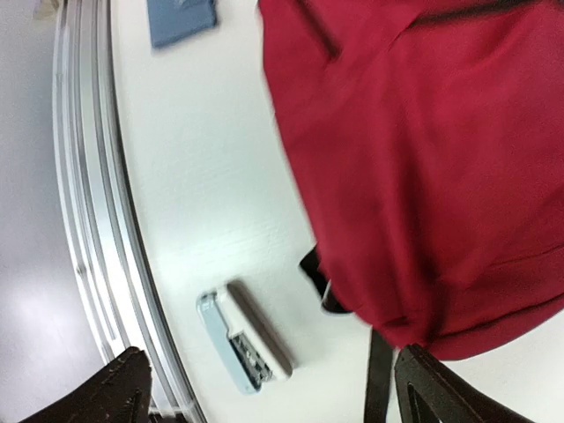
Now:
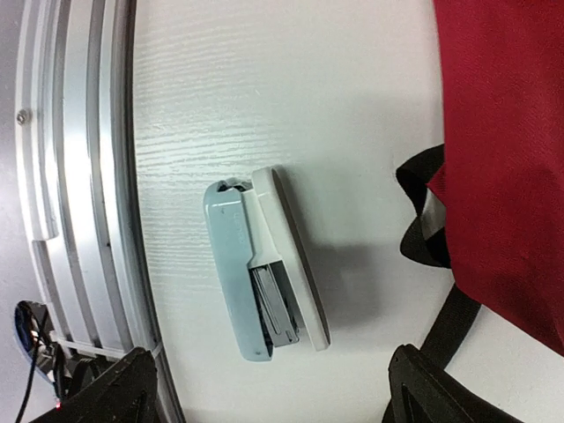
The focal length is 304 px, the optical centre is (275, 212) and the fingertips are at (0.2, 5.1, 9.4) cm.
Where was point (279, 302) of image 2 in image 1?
[253, 355]
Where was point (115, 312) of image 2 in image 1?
[162, 382]
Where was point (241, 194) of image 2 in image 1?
[213, 298]
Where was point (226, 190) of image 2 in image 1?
[205, 297]
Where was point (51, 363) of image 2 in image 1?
out of view
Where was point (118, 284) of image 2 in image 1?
[161, 364]
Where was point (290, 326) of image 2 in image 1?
[264, 368]
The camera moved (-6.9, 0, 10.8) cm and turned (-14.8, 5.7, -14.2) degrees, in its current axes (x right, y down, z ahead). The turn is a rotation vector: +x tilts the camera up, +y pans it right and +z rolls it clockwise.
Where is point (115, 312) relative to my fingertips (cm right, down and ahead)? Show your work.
Match in image 1: (162, 382)
Lens distortion: too large to triangulate
Depth by eye ≈ 17.7 cm
Right of the camera ≈ -10.7 cm
Down from the camera ≈ 6.7 cm
Offset = (right, down, depth) - fingertips = (-10.7, 6.7, 17.7) - (0.2, 5.1, 9.4) = (-10.9, 1.6, 8.3) cm
Between the fingers? no
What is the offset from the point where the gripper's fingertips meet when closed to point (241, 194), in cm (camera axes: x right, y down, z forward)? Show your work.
Match in image 1: (213, 298)
Lens distortion: too large to triangulate
Depth by eye ≈ 14.0 cm
Right of the camera = (x - centre x) · depth / focal length = (241 - 275) · 14.0 / 304 = -1.6 cm
Down from the camera = (y - centre y) · depth / focal length = (194 - 212) · 14.0 / 304 = -0.8 cm
Offset = (right, down, depth) - fingertips = (-1.6, -0.8, 14.0) - (0.2, 5.1, 9.4) = (-1.8, -5.9, 4.6) cm
Between the fingers? no
